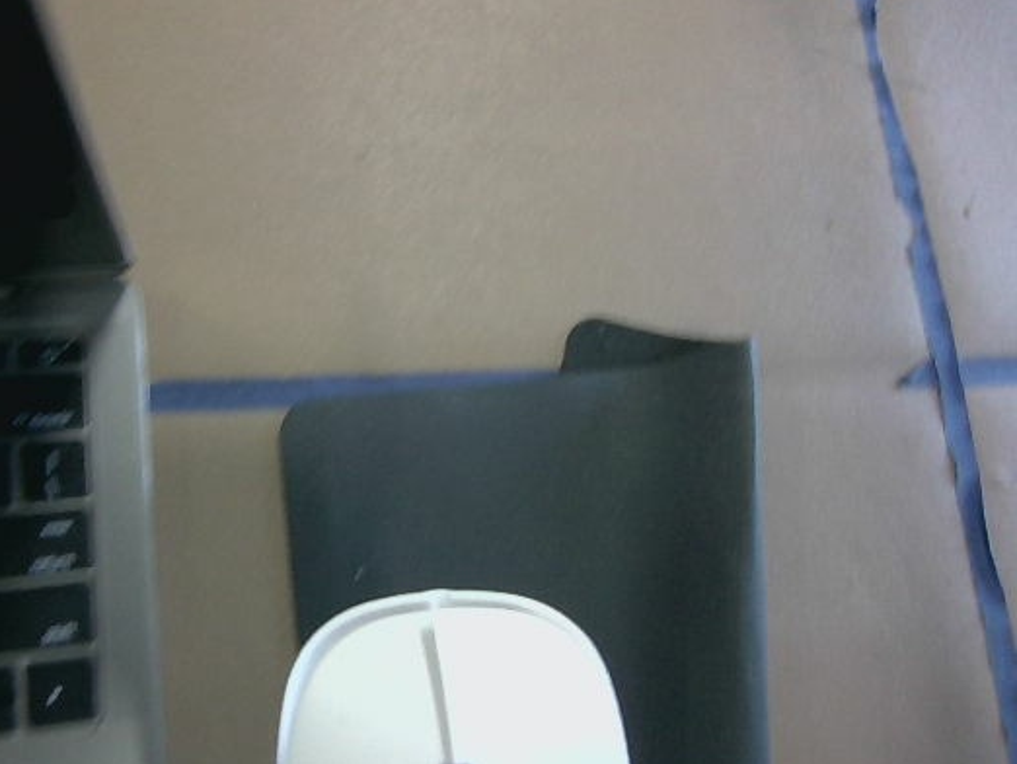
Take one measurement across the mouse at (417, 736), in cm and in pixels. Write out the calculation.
True span ≈ 6.3 cm
Endpoints: (279, 736), (624, 736)
Span in pixels = 624 − 279 = 345 px
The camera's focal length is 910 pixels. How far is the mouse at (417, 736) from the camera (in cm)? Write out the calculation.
Depth = focal length × true span / span in pixels = 910 × 6.3 / 345 = 16.6 cm
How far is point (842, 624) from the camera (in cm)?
27.4
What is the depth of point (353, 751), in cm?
16.2
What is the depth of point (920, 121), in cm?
32.5
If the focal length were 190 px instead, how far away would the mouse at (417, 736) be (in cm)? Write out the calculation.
Depth = focal length × true span / span in pixels = 190 × 6.3 / 345 = 3.5 cm
